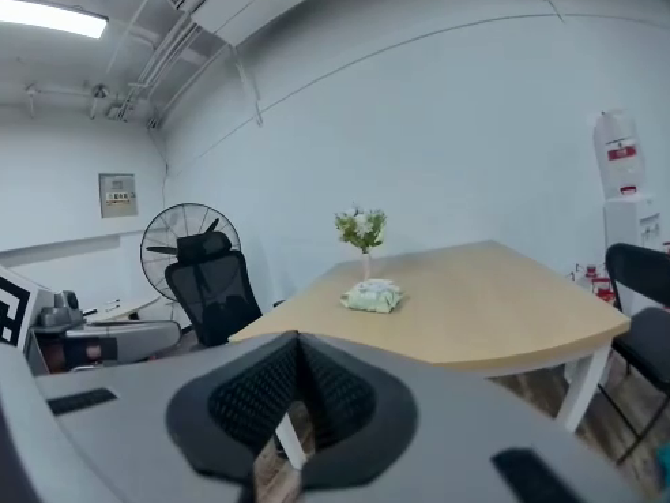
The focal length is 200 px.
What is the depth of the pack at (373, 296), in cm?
62.0
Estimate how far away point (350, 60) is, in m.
1.204
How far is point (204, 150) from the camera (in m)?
2.044
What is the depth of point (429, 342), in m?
0.363
